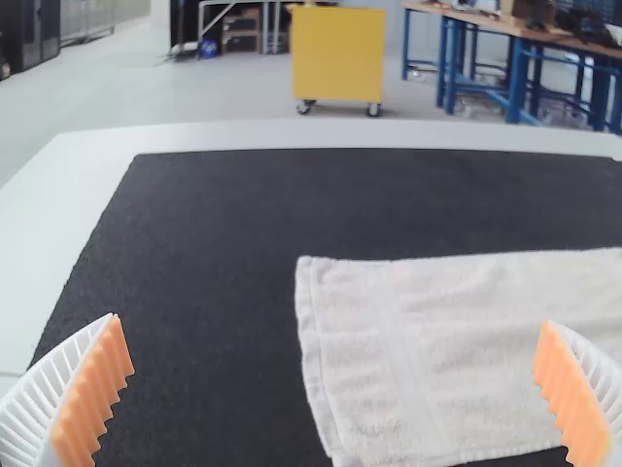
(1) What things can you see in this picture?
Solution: A white towel on a dark mat, two ribbed gripper fingers, a wheeled cart, and workbenches with blue legs.
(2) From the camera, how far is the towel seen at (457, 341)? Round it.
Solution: about 0.44 metres
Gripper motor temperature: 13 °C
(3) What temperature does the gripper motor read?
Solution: 13 °C
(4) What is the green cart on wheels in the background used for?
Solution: The cart is yellow, not green; its use isn't clear.
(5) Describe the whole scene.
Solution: A cloth lies on a dark mat on a light table, with the two fingers of a gripper at the left and right edges. Behind the table is a workshop-like room with a pale floor, a wheeled cart and some workbenches.
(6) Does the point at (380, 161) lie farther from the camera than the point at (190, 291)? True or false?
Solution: true
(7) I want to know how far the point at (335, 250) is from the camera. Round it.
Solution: about 0.58 metres
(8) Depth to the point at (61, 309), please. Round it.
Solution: about 0.45 metres
